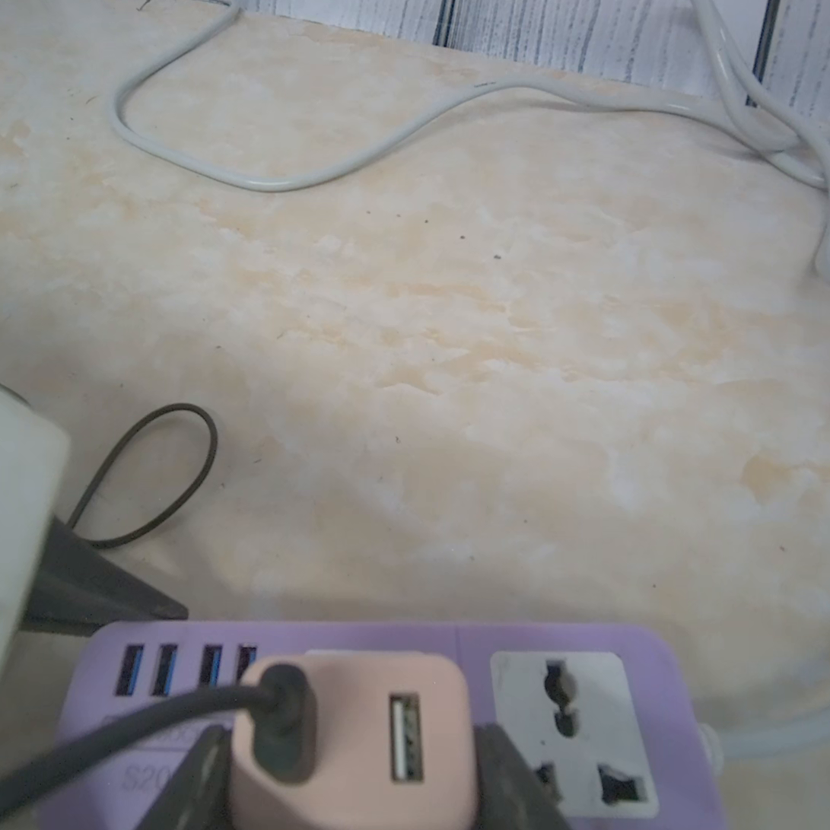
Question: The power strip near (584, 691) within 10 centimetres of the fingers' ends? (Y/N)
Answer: Y

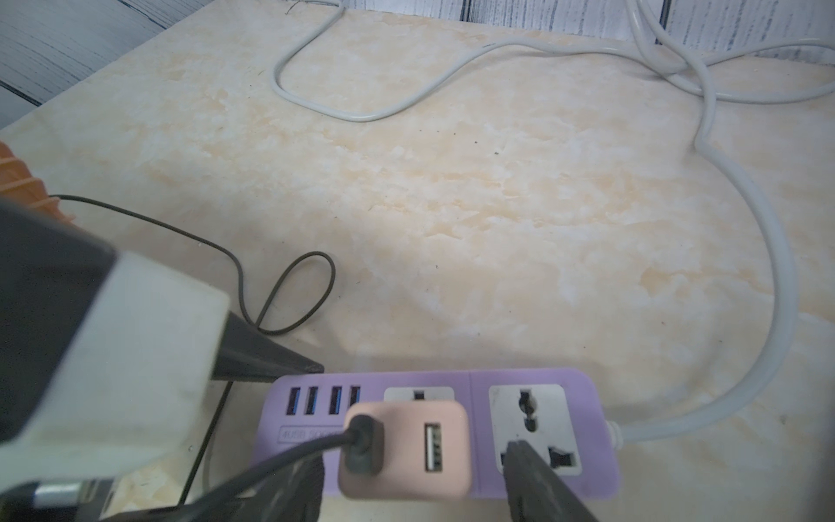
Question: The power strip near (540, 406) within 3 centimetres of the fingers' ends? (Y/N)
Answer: N

